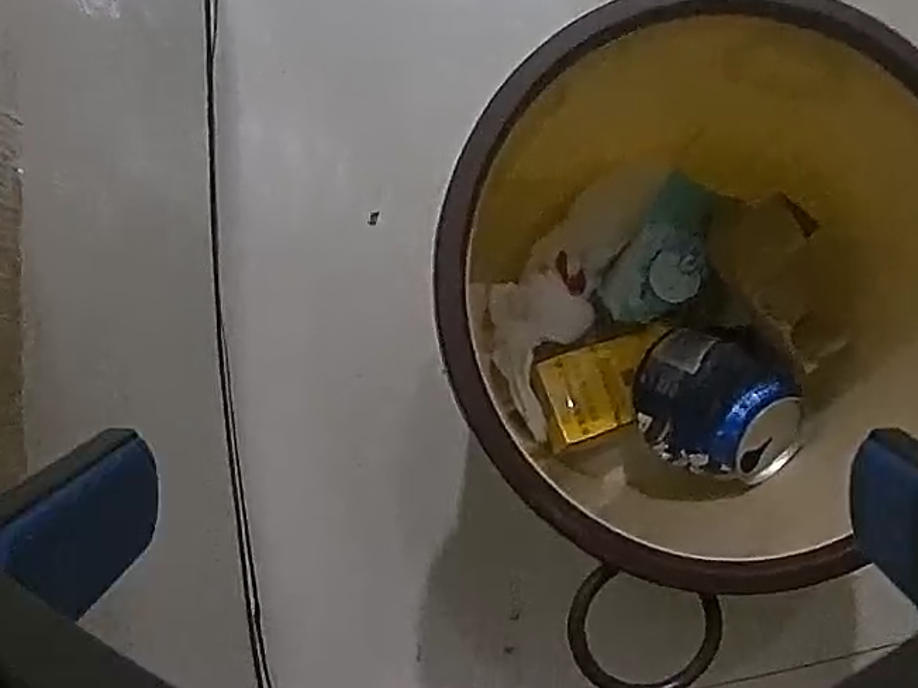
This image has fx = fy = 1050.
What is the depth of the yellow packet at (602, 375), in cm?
61.9
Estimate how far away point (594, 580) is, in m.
0.585
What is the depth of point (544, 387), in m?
0.602
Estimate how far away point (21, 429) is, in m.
0.276
